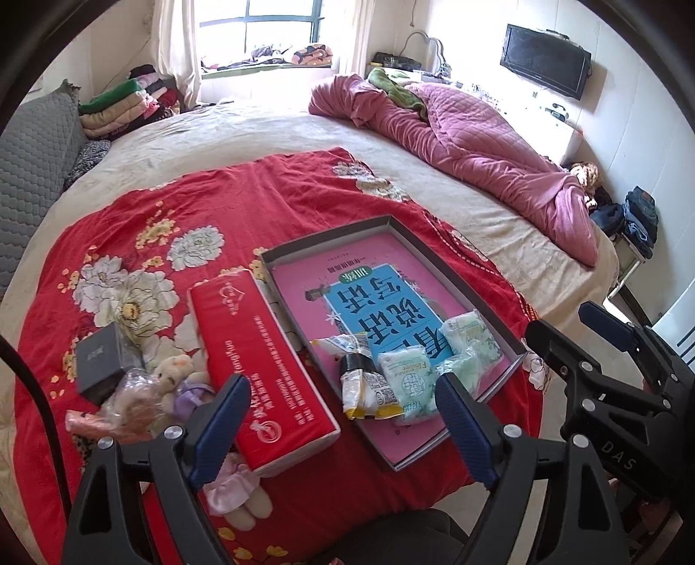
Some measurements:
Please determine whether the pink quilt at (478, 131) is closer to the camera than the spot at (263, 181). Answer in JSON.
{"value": false}
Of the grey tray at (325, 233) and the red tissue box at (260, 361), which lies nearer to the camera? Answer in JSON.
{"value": "red tissue box"}
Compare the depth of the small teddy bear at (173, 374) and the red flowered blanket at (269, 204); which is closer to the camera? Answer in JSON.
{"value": "small teddy bear"}
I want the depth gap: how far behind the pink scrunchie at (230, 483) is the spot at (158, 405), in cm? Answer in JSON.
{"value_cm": 2.6}
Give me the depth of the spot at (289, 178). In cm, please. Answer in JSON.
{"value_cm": 51.8}
